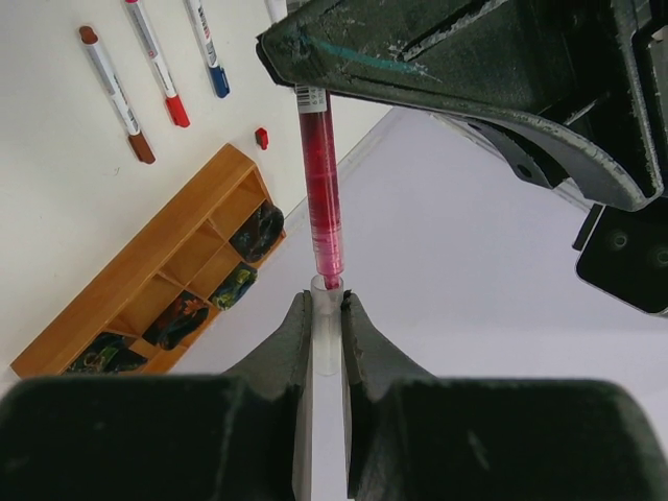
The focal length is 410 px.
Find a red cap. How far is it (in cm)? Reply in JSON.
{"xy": [174, 106], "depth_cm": 38.7}
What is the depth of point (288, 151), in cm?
65.0
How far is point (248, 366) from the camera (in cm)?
8.2
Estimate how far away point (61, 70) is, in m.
0.29
